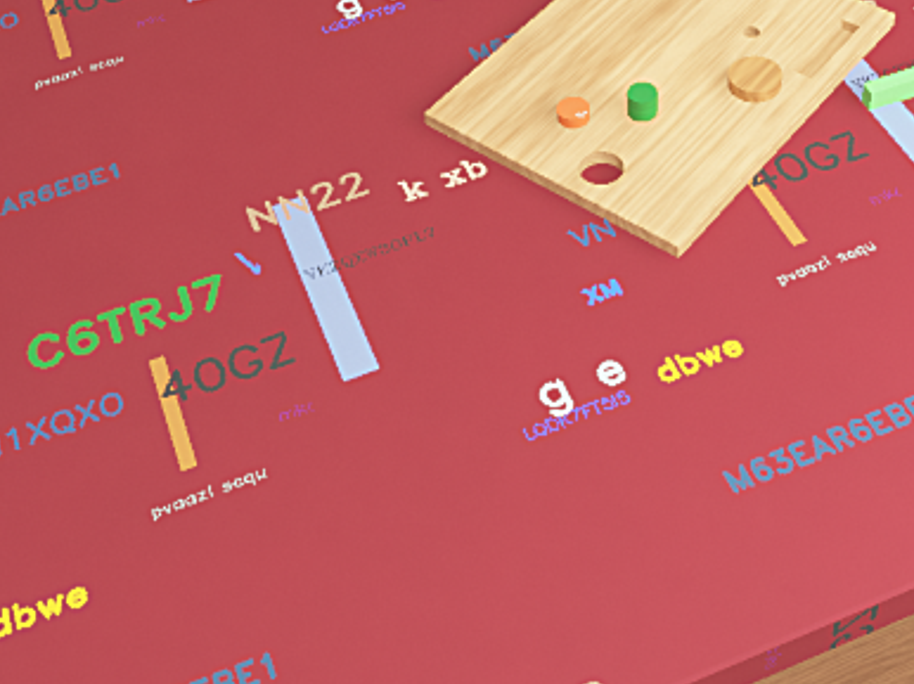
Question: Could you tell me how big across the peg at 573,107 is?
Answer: about 1.8 cm

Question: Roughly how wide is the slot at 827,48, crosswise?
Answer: about 1.2 cm

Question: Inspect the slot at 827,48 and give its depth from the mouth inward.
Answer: about 0.7 cm

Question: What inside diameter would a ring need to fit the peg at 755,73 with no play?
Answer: about 2.9 cm

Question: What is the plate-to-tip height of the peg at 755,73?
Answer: about 0.8 cm

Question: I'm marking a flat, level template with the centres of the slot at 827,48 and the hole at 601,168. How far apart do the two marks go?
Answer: about 15.4 cm

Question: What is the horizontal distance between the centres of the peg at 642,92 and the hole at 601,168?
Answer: about 4.8 cm

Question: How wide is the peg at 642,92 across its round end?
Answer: about 1.7 cm

